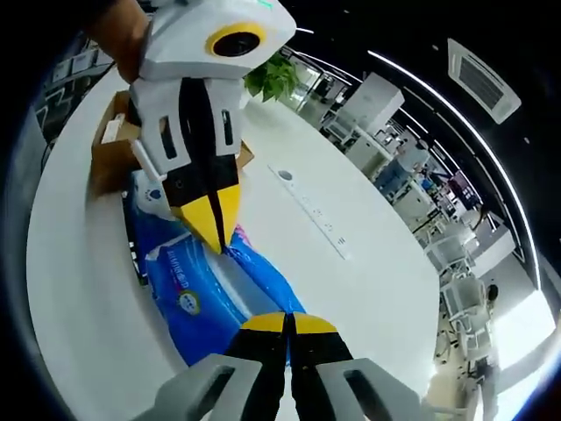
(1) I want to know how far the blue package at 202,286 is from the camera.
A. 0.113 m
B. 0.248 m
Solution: A
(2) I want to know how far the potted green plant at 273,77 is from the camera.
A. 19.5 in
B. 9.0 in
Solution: A
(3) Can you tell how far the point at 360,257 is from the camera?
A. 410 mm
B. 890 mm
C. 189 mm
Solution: A
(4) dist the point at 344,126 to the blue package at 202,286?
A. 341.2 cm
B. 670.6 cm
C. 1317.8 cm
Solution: A
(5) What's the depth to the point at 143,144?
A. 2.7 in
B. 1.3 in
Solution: A
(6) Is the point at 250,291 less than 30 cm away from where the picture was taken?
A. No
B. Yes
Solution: B
